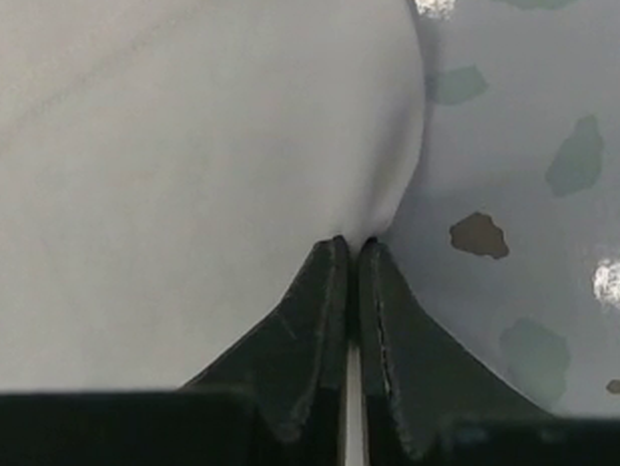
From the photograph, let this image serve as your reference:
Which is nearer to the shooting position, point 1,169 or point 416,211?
point 416,211

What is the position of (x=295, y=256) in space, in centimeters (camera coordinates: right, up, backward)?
(-0.3, -0.4, -16.1)

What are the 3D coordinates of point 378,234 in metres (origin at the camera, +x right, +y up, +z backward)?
(0.013, 0.000, -0.152)

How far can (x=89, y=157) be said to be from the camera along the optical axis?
0.16m

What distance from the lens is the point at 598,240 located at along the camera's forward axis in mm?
142

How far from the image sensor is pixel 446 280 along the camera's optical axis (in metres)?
0.15

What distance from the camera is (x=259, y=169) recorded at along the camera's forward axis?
0.16 m

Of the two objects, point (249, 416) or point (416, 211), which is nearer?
point (249, 416)

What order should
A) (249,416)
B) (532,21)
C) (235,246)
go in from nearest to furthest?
(249,416) < (532,21) < (235,246)

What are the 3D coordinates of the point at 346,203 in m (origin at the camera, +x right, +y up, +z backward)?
(0.007, 0.006, -0.155)

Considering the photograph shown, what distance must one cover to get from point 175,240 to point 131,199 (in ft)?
0.04

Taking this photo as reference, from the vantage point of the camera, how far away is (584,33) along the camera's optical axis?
0.429ft

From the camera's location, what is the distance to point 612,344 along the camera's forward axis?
0.487ft

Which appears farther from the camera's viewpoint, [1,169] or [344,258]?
[1,169]

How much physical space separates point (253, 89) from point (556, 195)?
0.197ft

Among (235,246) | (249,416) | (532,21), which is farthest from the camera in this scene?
(235,246)

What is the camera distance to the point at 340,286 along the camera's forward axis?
0.12m

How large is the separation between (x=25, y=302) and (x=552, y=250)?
0.11m

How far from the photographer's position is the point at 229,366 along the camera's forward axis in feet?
0.30

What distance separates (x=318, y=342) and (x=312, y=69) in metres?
0.07

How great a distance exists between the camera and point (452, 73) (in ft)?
0.45
